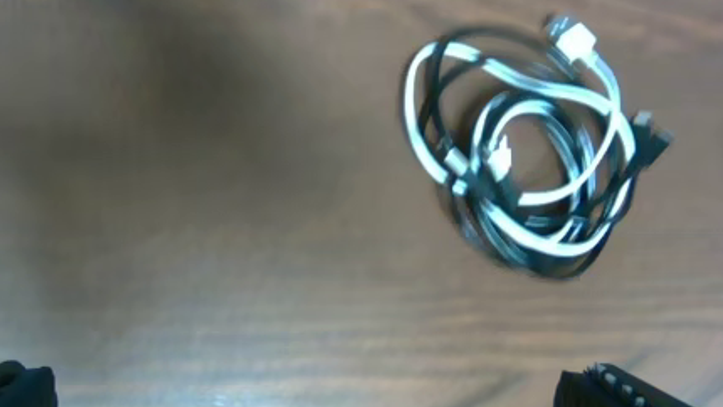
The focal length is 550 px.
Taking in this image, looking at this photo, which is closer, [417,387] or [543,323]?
[417,387]

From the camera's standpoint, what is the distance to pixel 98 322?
207 millimetres

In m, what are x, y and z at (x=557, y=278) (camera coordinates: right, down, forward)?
(0.101, 0.039, 0.294)

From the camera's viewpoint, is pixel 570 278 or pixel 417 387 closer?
pixel 417 387

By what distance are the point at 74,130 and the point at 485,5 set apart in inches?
8.74

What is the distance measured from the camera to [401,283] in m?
0.261

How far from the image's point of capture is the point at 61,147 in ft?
0.694

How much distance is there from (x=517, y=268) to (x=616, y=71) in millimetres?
141

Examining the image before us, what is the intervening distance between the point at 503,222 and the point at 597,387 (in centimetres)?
17.4

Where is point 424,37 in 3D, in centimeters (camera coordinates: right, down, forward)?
(3.2, -8.6, 28.9)

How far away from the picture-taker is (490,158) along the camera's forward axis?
26.0 centimetres

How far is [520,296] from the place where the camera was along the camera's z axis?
28.6cm

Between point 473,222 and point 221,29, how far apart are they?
0.503 feet

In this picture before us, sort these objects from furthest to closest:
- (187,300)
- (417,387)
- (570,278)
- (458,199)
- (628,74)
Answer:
(628,74), (570,278), (458,199), (417,387), (187,300)

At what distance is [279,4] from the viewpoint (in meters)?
0.260

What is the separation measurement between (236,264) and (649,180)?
247 millimetres

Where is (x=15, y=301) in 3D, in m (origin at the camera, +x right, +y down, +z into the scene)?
(-0.133, 0.038, 0.197)

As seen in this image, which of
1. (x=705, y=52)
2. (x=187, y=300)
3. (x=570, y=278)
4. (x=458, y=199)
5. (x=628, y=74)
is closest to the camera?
(x=187, y=300)

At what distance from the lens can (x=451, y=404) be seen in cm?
26.2

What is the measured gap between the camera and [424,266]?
0.878ft

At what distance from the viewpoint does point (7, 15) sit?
0.692ft

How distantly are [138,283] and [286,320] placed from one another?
0.065 m

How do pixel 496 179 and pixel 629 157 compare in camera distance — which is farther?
pixel 629 157
